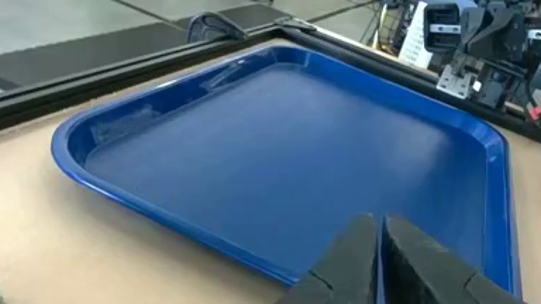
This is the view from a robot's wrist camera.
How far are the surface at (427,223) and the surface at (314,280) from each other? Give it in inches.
Looks like 16.0 in.

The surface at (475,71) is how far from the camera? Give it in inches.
It's about 30.4 in away.

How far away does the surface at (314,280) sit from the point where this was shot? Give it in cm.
Approximately 7.1 cm.

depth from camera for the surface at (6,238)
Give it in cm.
Roughly 33.1 cm from the viewpoint.

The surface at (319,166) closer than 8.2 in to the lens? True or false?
false

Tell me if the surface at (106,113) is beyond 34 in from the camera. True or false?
false

